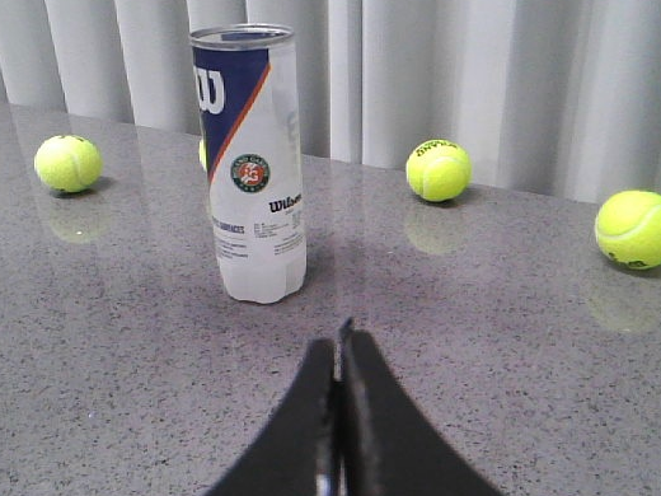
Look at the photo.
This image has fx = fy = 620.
**Quick one: depth of pixel (514, 102)? Give it in millimetres. Just the number.**
673

**What depth does the camera see pixel (422, 15) at? Give it in millimetres. Just the number.**
691

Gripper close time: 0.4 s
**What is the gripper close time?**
0.4 s

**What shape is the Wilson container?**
It is a tall cylinder.

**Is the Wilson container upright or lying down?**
Upright

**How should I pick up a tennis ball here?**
Grip it gently around its middle and lift it straight up so it doesn't roll away.

**What's the range from the camera to pixel (251, 257)? Give it in millimetres. Just the number.**
481

**Judging by depth only, is the whole can @ (252, 162) nearer to the viewer than pixel (392, 230)?**
Yes.

